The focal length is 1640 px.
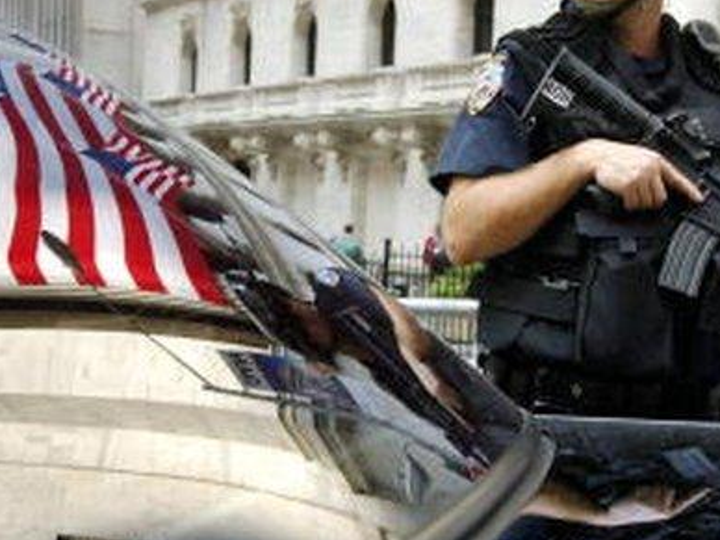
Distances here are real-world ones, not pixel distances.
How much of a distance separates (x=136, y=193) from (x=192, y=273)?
9cm

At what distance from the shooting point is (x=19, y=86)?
4.33 ft

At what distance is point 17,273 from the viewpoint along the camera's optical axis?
1.04 m

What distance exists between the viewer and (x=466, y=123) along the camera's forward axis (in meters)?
3.10

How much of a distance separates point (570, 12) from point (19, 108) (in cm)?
206

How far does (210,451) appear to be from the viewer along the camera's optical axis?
3.36 feet

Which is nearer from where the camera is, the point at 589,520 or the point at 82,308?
the point at 82,308

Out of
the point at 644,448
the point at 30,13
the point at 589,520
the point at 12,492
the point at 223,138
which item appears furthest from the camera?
the point at 30,13

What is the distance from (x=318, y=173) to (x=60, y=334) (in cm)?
3579

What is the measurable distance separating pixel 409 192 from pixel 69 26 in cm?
2721

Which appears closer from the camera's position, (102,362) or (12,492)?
(12,492)

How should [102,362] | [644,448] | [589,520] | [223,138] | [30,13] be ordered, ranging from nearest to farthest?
[102,362] → [589,520] → [644,448] → [223,138] → [30,13]

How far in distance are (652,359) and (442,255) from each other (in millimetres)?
589

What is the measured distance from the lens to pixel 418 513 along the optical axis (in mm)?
1180

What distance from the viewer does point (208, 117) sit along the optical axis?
40.6 metres

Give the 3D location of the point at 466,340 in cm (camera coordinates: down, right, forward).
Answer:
(33, 50, 768)

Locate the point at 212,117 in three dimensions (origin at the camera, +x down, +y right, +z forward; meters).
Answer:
(-3.71, -3.60, 40.44)

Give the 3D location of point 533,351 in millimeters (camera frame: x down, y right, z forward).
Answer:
(152, 323, 3043)

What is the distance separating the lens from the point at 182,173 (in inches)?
55.0

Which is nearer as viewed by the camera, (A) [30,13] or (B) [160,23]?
(B) [160,23]

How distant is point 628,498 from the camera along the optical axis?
180 cm

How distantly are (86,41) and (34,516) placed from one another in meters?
55.1

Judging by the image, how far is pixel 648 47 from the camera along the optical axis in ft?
10.9
